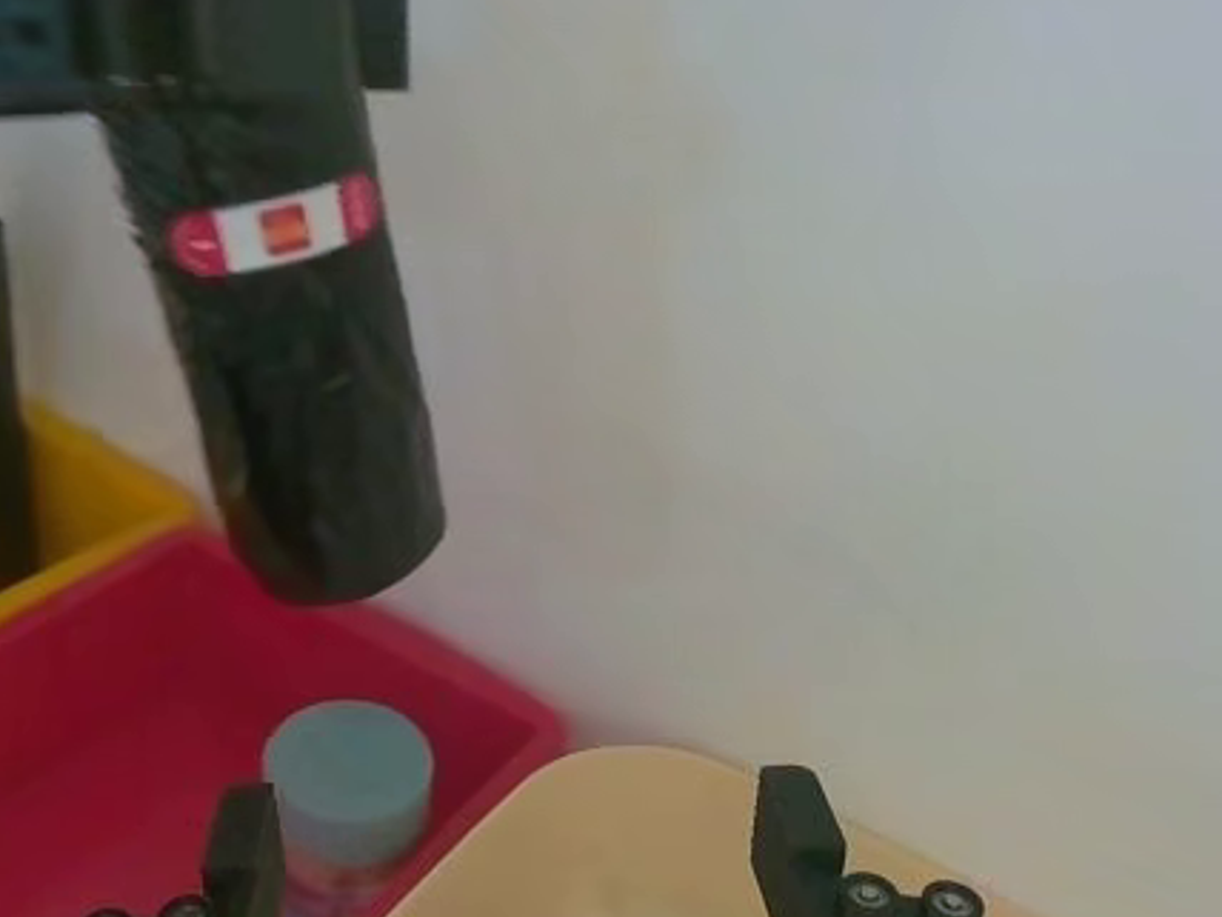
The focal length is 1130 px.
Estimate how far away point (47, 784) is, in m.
0.404
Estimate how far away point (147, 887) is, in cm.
37.9
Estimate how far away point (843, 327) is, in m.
0.277
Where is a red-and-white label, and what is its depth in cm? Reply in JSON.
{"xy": [261, 235], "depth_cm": 17.9}
